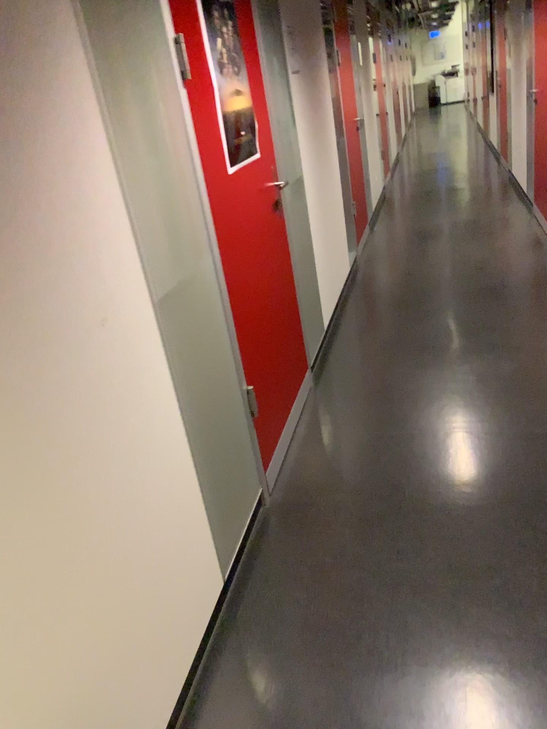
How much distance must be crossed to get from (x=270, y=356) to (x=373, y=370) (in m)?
0.89

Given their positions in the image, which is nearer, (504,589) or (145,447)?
(145,447)

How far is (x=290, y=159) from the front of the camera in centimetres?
305

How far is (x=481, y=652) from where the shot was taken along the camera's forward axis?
1.61 m

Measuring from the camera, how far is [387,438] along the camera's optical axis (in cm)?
263

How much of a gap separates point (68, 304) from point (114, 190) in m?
0.34

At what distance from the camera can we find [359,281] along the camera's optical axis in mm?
4805

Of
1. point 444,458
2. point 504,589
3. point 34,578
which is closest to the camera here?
point 34,578

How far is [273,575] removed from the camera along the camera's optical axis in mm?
1988

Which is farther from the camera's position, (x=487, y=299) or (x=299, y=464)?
(x=487, y=299)

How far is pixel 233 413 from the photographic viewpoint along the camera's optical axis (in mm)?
2133

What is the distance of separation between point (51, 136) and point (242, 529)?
1.46 meters

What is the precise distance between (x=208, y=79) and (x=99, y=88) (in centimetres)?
72

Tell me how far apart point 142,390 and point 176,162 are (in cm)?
69

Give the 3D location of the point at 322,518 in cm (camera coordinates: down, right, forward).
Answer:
(59, 18, 222)

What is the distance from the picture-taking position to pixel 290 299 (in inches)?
116

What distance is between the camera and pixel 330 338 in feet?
12.3

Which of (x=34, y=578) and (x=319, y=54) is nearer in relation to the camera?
(x=34, y=578)

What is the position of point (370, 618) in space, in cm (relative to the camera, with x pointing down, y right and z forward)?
(76, 29, 177)

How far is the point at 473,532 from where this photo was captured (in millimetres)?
2020

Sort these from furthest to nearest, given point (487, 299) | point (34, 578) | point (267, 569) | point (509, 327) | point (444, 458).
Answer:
point (487, 299)
point (509, 327)
point (444, 458)
point (267, 569)
point (34, 578)

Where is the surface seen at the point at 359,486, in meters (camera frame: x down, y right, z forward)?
(0.51, 0.34, 2.35)

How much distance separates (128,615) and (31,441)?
52cm
